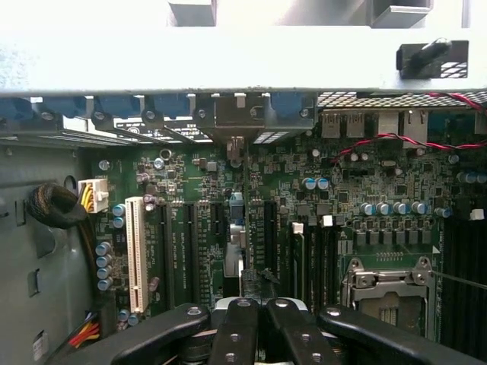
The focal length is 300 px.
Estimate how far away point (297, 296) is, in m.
0.232
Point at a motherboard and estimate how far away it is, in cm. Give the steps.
Position in the image: (344, 223)
Edges: (96, 216), (443, 227)
Apparent span = √((443 − 96)² + (227 − 216)²) = 347 px
True span ≈ 27.3 cm
Distance from the camera = focal length × true span / apparent span = 300 × 27.3 / 347 = 23.6 cm
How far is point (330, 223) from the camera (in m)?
0.216
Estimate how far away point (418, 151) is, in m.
0.222
